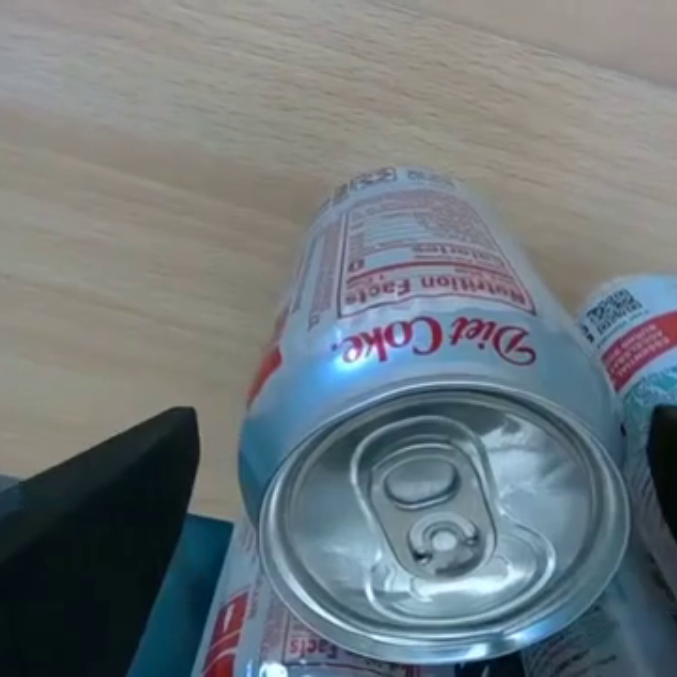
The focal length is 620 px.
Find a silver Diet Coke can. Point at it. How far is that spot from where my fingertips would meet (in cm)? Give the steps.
Where the fingertips would meet: pixel (432, 443), depth ~ 10.9 cm
Silver Diet Coke can: pixel (437, 472), depth ~ 8.9 cm
Ahead = object depth - fingertip depth = 8.9 - 10.9 = -2.0 cm
Right of the fingertips ~ -0.1 cm
Down from the fingertips ~ 0.1 cm
Straight-line distance = sqrt(ahead**2 + right**2 + down**2) = sqrt((-2.0)**2 + (-0.1)**2 + 0.1**2) = 2.0 cm
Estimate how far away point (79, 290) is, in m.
0.204
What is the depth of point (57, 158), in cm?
18.6
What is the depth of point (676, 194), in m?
0.194
